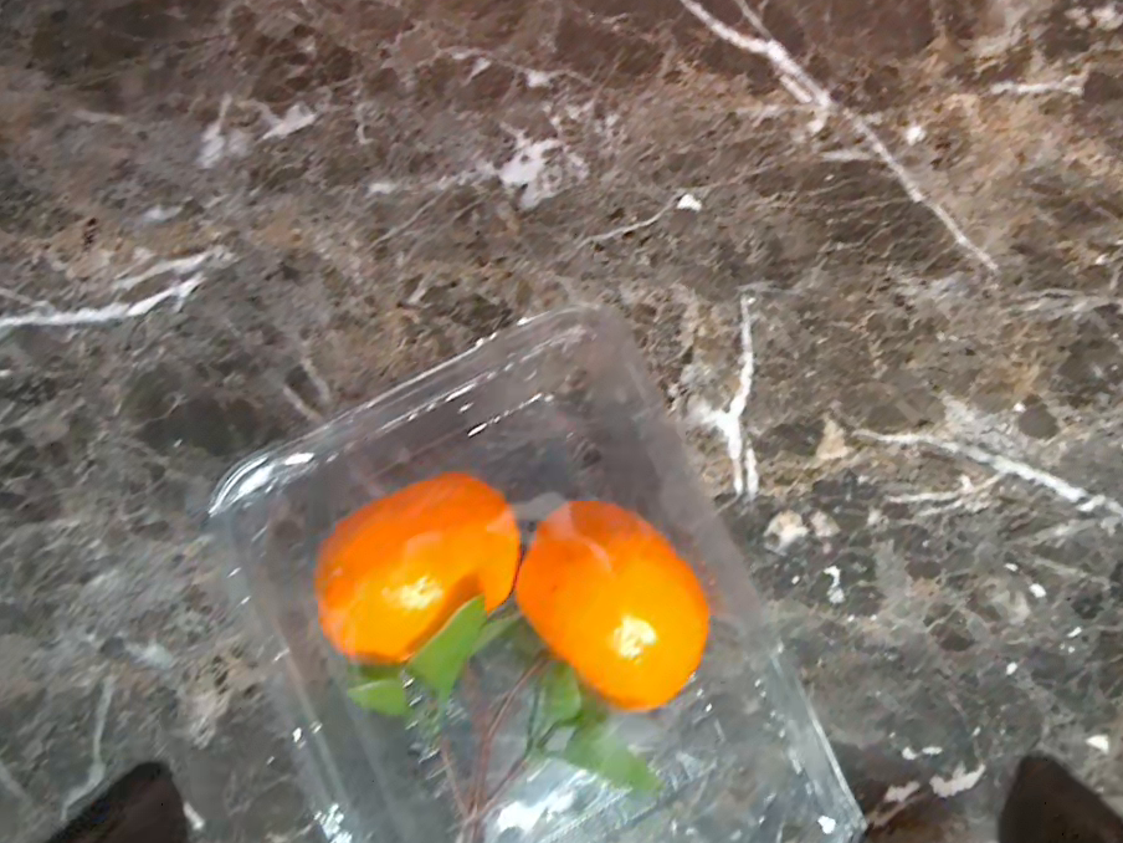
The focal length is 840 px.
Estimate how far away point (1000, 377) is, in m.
0.33
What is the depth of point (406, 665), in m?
0.24
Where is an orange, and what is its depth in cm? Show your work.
Location: (610, 597)
Endpoints: (539, 523), (688, 678)
Apparent size = √((688 - 539)² + (678 - 523)²) = 215 px
True size ≈ 6.1 cm
Depth = focal length · true size / apparent size = 840 · 6.1 / 215 = 23.8 cm
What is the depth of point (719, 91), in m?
0.34
